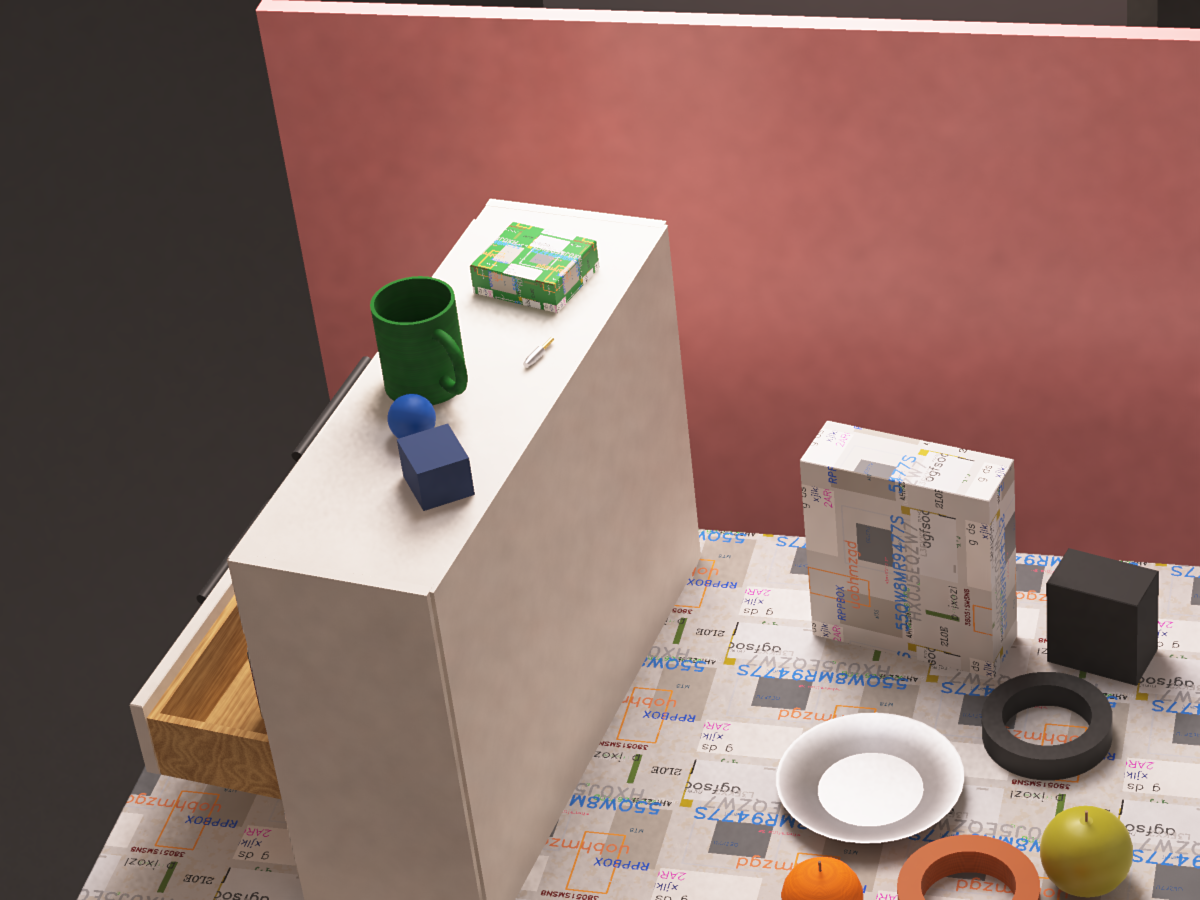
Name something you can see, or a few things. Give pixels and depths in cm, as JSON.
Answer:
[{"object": "mug", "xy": [419, 339], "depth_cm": 236.4}]

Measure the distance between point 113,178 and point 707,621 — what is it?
2475 millimetres

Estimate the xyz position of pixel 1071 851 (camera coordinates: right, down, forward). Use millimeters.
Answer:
(373, 318, 2371)

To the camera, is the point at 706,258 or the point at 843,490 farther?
the point at 706,258

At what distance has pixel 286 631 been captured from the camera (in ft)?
7.526

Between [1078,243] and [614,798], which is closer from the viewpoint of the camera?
[614,798]

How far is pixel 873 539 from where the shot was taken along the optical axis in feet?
8.508

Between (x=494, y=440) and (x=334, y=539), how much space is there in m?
0.162

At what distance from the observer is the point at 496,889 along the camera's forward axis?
95.54 inches

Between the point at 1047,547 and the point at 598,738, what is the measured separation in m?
0.605

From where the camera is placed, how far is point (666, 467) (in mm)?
2671

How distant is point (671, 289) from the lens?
8.576ft

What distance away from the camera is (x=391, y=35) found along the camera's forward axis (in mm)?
2796

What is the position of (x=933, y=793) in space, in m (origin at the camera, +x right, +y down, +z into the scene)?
(0.279, 0.288, 2.508)

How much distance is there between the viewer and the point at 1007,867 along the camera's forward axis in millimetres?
2414

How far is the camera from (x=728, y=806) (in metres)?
2.533

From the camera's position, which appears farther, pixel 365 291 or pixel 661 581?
pixel 365 291

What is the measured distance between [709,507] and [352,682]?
32.35 inches
